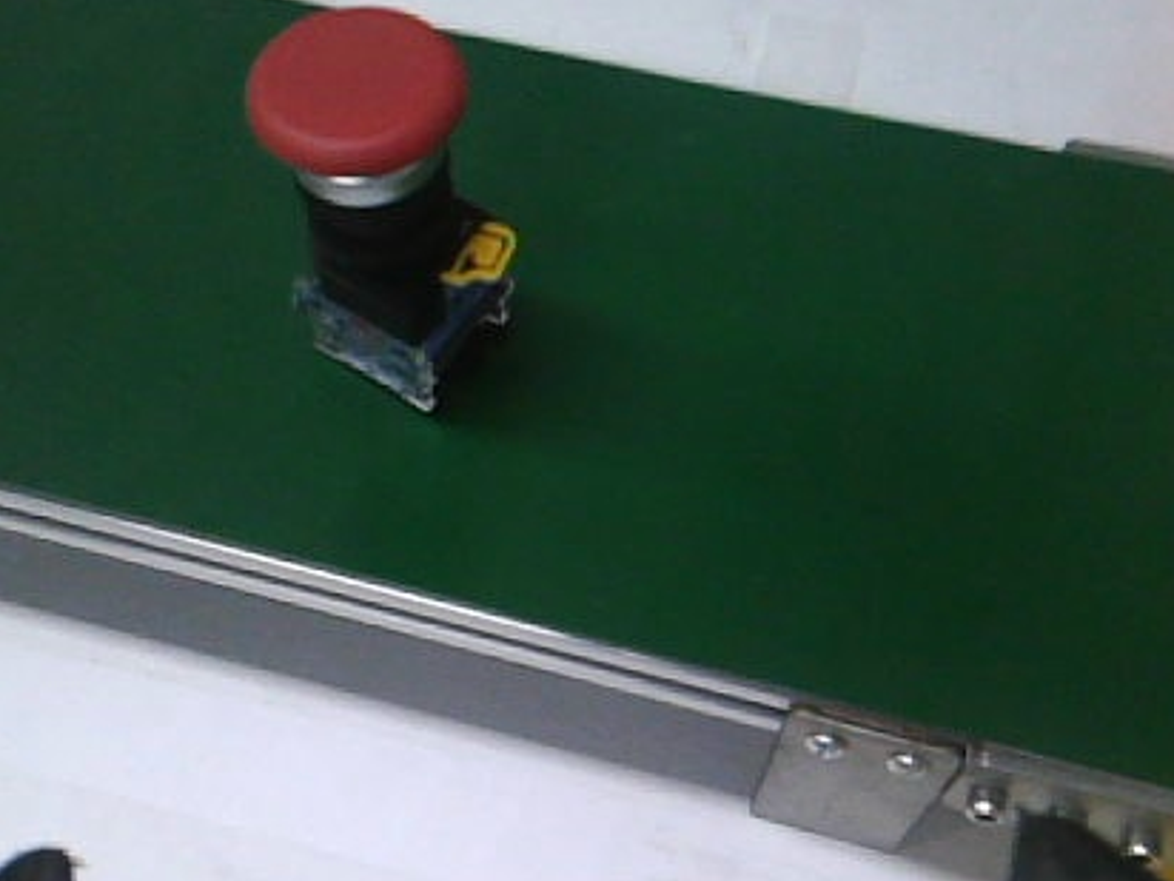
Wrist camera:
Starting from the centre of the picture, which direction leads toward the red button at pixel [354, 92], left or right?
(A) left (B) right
A

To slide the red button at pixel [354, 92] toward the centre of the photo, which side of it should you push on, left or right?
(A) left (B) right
A

